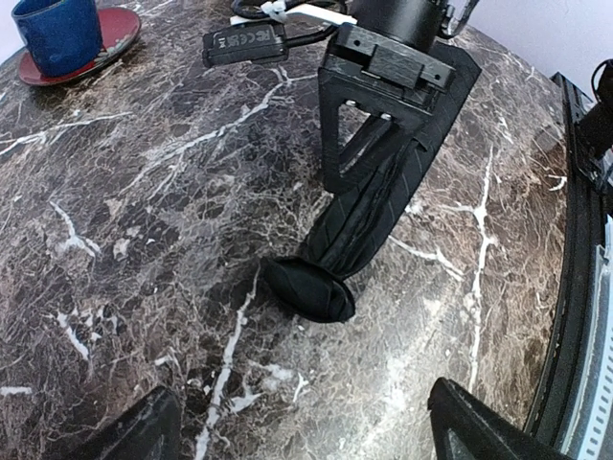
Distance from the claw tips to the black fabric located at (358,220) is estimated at 165mm.
